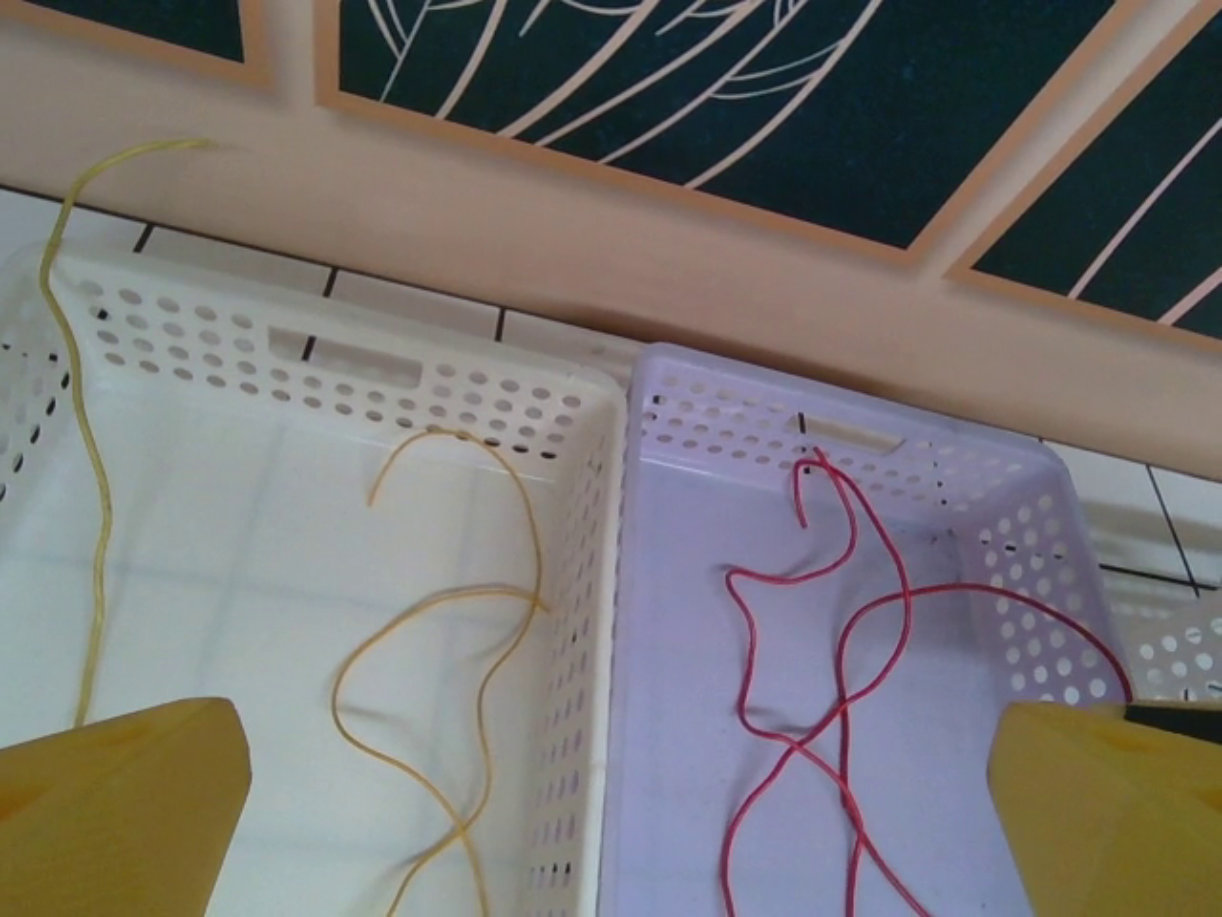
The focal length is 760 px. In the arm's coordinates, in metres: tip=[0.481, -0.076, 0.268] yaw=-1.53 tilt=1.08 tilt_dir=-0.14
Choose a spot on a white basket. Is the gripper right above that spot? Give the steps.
White basket: at (575, 409)
Going straight down, the gripper lands at: (409, 889)
Gap right in the image ≈ 0.041 m
Gap up in the image ≈ 0.193 m
Image right, in the arm's axes = (cos(yaw), sin(yaw)) = (cos(-1.53), sin(-1.53)) = (0.041, -0.999)
Image up, in the arm's axes = (-sin(yaw), cos(yaw)) = (0.999, 0.041)
Move = gap right × image right + gap up × image up = 0.041 × (0.041, -0.999) + 0.193 × (0.999, 0.041) = (0.194, -0.033) m
Goal = tip + move = (0.481, -0.076) + (0.194, -0.033) = (0.675, -0.109) m
Distance to move = √(0.194² + (-0.033)²) = 0.197 m
Lined up (within 0.02 m)? 0.197 ≥ 0.02, so no
